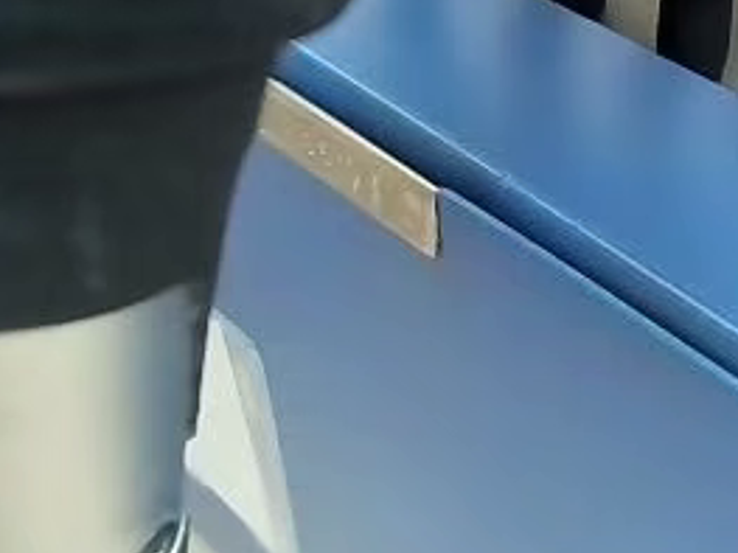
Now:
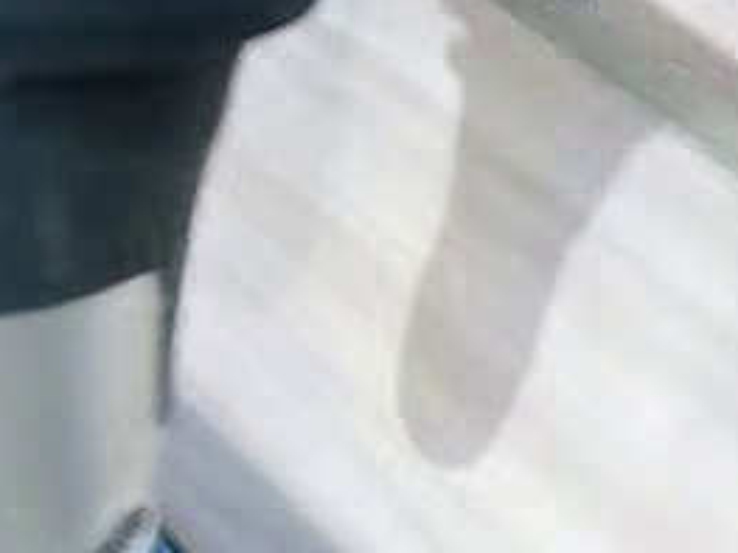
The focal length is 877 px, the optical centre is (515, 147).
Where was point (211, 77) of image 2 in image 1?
on the gripper
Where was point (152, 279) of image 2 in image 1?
on the gripper
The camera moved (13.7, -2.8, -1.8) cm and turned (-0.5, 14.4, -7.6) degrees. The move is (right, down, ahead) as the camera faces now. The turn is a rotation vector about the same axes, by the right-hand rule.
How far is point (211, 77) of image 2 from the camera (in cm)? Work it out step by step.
Match in image 1: it moves with the camera, so can't triangulate
Depth by eye ≈ 6.5 cm
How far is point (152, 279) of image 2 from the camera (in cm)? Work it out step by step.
Match in image 1: it moves with the camera, so can't triangulate
Depth by eye ≈ 6.9 cm
